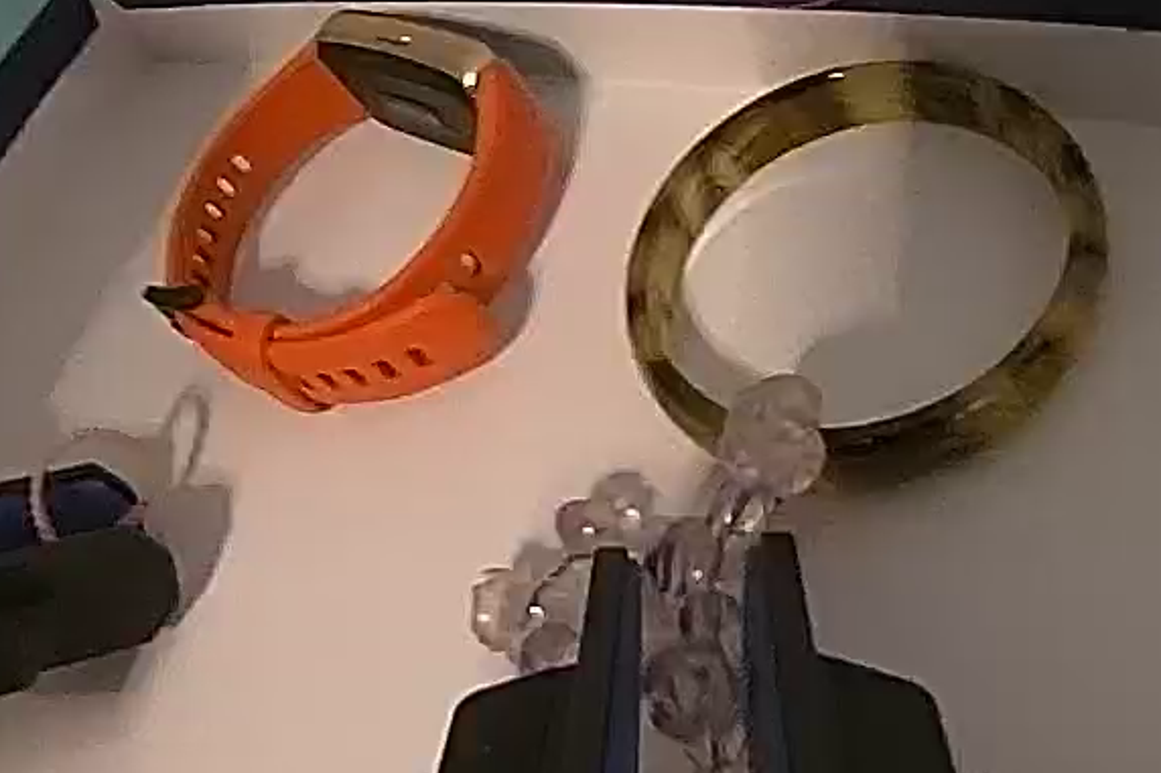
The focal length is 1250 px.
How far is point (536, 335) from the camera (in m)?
0.173
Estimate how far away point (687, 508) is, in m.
0.146
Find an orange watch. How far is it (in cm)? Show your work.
Position in the image: (441, 88)
Endpoints: (292, 404), (424, 26)
Apparent size = sqrt((424 - 292)**2 + (404 - 26)**2) = 400 px
Actual size ~ 6.0 cm
Depth = focal length * actual size / apparent size = 1250 * 6.0 / 400 = 18.8 cm
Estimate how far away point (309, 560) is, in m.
0.166
